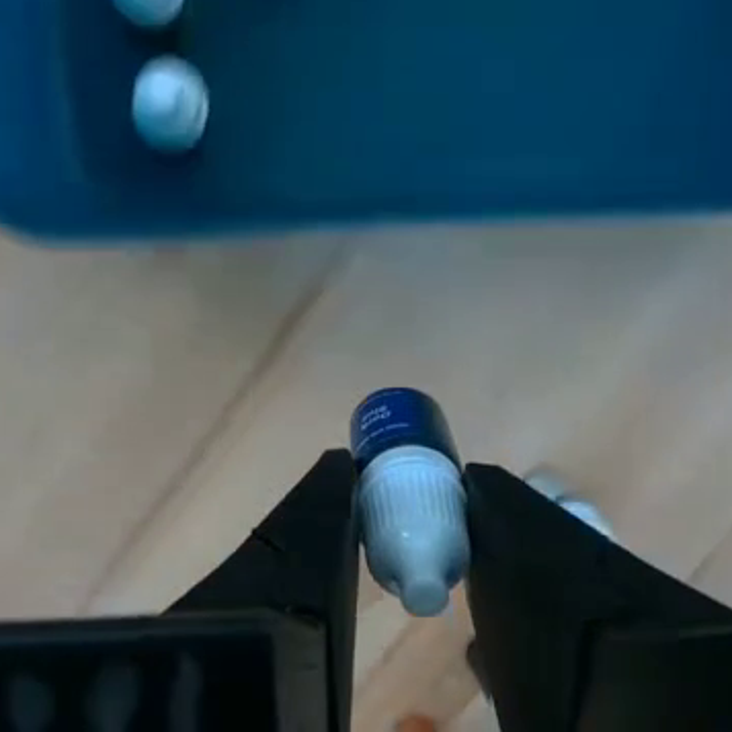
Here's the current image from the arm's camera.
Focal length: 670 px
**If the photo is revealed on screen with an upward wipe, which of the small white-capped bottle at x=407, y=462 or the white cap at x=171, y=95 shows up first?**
the small white-capped bottle

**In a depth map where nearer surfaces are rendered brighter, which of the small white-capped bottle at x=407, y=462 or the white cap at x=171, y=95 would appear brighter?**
the small white-capped bottle

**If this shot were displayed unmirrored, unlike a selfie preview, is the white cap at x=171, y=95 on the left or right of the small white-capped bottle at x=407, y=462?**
left

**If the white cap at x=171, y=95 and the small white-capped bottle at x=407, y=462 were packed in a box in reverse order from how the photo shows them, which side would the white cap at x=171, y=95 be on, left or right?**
right

